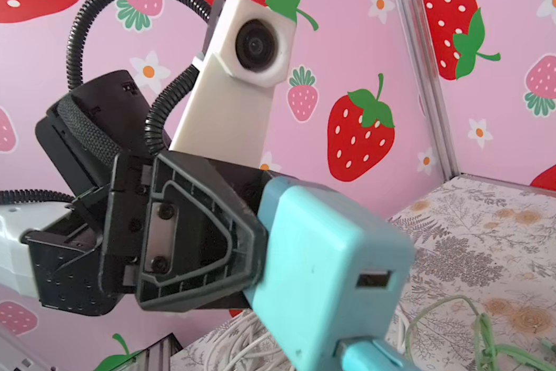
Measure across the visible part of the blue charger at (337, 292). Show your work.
Real size: about 3.8 cm
Edges: (265, 264), (393, 314)
Apparent size = sqrt((393 - 265)^2 + (314 - 264)^2) = 137 px
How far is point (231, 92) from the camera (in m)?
0.18
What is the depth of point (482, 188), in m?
0.72
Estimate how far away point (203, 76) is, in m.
0.17
